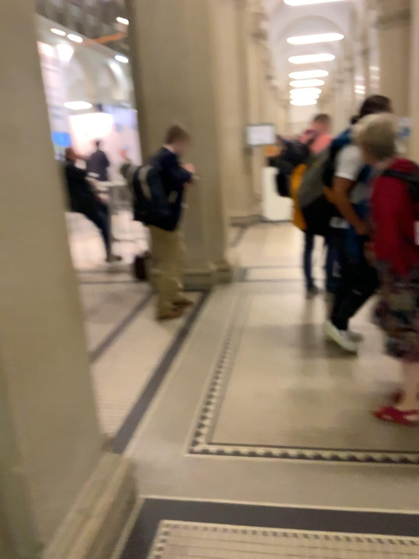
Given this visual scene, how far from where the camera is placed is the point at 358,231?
7.84 ft

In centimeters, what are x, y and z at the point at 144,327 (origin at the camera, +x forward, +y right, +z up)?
(418, -59, -44)

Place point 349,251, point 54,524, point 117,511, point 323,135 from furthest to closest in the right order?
point 323,135
point 349,251
point 117,511
point 54,524

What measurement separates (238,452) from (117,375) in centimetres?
122

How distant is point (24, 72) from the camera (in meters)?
1.47

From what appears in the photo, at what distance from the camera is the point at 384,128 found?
2254 mm

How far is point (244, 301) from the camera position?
4.64 metres

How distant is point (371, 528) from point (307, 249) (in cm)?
298

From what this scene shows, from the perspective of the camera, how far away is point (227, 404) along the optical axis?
2832 millimetres

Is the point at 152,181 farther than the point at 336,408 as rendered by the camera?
Yes

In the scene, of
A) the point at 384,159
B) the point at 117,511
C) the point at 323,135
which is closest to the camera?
the point at 117,511

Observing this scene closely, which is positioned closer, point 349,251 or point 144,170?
point 349,251

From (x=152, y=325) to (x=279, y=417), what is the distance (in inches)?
72.8

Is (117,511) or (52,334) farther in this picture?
(117,511)

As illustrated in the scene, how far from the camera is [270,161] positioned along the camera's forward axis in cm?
426

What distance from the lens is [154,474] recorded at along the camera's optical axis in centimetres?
225

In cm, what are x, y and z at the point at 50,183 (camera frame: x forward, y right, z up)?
(160, -54, 32)

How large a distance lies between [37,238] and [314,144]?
3.13m

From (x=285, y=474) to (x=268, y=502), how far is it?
205 mm

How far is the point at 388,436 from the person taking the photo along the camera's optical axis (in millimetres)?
2418

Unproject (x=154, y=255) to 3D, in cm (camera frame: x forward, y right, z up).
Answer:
(424, -50, 20)

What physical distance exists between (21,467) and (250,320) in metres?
2.88

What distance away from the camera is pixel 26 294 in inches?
57.2
